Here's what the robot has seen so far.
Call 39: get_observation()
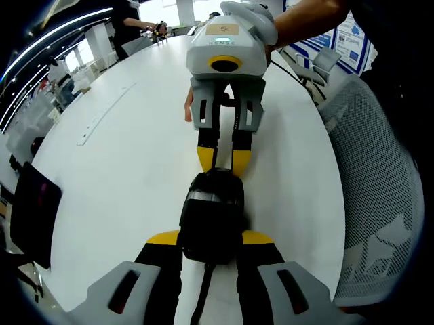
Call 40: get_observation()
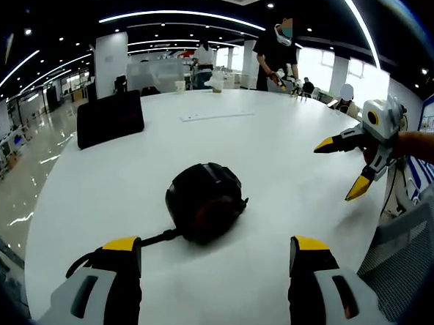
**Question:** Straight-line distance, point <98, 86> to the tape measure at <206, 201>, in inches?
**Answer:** 213.4 inches

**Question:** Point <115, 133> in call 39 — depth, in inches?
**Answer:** 10.6 inches

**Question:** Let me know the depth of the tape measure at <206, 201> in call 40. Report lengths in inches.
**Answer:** 5.7 inches

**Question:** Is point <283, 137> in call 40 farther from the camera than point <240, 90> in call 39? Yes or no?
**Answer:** yes

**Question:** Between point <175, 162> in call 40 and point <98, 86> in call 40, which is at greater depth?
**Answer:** point <98, 86> in call 40

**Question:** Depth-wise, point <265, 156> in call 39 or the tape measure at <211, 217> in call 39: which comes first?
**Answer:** the tape measure at <211, 217> in call 39

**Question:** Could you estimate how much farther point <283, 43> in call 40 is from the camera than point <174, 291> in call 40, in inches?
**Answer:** 40.8 inches

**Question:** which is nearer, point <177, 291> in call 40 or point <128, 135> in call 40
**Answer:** point <177, 291> in call 40

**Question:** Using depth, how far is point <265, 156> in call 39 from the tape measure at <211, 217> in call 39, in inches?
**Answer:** 6.4 inches

